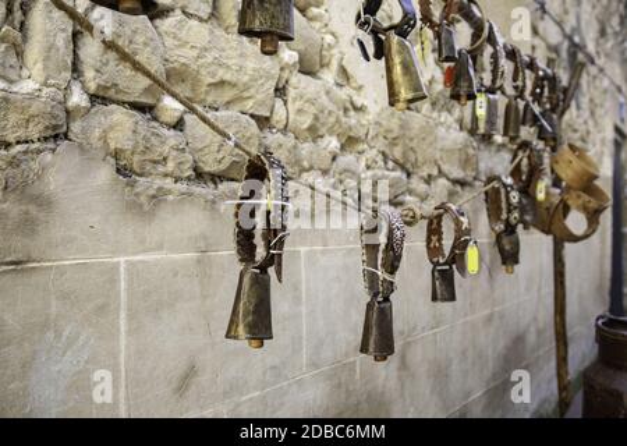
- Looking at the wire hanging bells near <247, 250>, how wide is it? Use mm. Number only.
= 81
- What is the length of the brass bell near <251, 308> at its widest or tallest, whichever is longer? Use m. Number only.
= 0.132
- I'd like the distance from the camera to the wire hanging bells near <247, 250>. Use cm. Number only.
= 135.3
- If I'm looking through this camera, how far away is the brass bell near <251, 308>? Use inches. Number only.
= 51.7
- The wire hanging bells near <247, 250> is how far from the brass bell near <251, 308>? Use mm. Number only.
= 108
